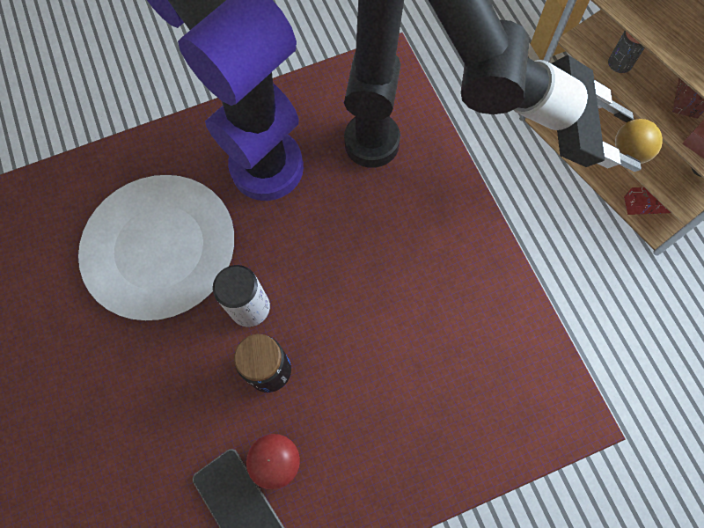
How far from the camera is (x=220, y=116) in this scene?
0.885m

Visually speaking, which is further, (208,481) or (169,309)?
(169,309)

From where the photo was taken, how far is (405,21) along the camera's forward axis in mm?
2348

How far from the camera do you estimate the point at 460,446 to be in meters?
0.902

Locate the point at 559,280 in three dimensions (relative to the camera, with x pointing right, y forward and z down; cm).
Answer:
(68.3, 197.1, 5.4)

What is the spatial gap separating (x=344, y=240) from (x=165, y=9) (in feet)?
1.538

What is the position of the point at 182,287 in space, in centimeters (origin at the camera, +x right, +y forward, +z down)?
(-28.1, 99.2, 3.9)

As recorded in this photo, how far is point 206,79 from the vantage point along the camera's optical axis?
2.467ft

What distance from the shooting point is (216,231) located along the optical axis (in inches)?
40.21

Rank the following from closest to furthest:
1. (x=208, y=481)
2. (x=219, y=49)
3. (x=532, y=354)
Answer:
1. (x=219, y=49)
2. (x=208, y=481)
3. (x=532, y=354)

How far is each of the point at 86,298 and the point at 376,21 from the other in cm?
64.5

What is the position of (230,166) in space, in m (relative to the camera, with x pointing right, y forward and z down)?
(-0.211, 1.036, -0.168)

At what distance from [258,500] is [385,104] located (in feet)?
2.012

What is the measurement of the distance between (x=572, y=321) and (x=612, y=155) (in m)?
1.166

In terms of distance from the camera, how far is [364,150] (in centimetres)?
103.9

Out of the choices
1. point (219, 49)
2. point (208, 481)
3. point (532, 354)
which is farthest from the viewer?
point (532, 354)

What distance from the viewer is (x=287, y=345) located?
3.156 feet

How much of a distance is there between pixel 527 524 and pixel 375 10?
152.8 centimetres

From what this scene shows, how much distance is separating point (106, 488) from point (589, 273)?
5.278 feet

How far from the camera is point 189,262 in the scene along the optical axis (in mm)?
1011

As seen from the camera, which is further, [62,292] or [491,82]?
[62,292]

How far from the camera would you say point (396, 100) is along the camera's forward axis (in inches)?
43.84
